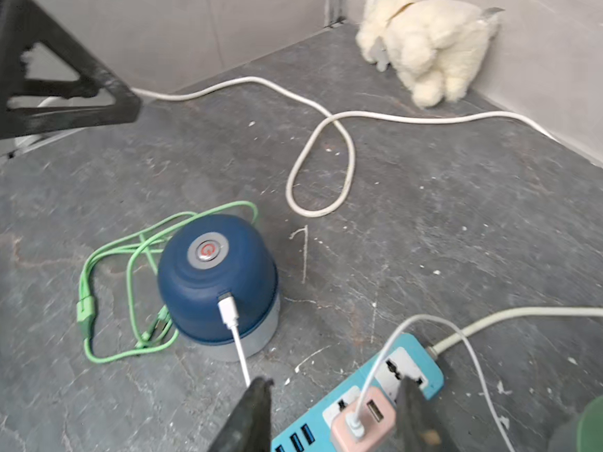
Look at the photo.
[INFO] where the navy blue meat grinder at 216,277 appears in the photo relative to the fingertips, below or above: above
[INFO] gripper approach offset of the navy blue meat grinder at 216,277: 5.2 in
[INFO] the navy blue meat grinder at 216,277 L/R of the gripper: left
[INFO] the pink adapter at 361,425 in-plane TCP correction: 0.6 in to the right, then 5.2 in down
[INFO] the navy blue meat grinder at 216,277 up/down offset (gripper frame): 2.8 in down
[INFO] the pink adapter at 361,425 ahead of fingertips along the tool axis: 2.9 in
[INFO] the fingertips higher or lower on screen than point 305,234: lower
